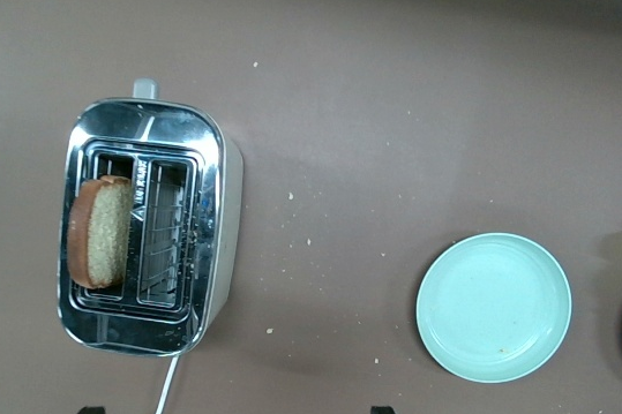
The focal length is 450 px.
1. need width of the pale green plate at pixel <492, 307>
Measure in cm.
20.0
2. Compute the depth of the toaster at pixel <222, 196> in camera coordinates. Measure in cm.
42.5
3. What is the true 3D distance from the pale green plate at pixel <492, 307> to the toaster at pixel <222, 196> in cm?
40.2
